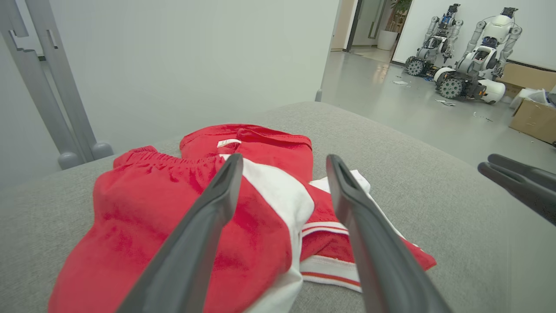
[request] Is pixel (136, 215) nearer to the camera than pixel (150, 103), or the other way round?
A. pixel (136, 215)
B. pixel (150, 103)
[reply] A
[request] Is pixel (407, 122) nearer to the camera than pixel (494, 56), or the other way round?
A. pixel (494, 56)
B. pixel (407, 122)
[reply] B
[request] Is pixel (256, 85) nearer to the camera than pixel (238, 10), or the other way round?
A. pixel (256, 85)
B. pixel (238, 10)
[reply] B
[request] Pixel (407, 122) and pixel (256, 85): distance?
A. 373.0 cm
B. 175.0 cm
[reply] B
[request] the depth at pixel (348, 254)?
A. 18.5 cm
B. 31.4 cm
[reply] A
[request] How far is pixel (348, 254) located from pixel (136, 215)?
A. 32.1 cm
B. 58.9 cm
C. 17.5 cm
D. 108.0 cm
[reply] C
